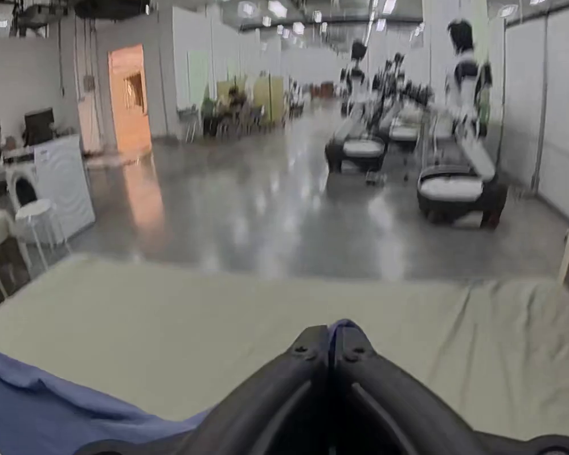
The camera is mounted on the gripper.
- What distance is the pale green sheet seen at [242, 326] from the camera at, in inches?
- Close to 34.5 in.
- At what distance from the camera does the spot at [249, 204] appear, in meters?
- Somewhere near 3.236 m.
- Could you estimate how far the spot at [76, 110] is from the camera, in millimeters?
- About 6472 mm.
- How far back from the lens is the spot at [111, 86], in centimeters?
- That's 692.1 cm.
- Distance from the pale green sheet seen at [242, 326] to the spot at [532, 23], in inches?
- Around 147.5 in.
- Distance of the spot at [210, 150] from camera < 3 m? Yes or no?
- No.
